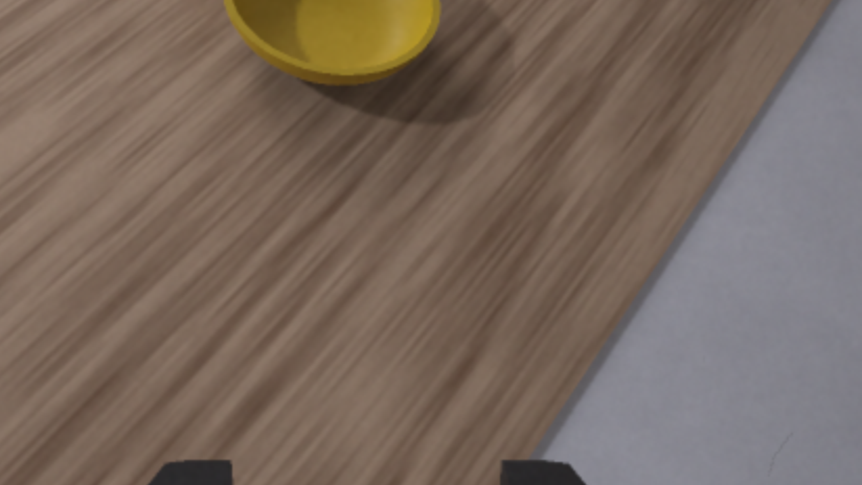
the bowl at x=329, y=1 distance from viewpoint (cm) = 37.4
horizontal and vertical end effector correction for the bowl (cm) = left: 1.4 and up: 0.1
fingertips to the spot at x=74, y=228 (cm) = 24.3
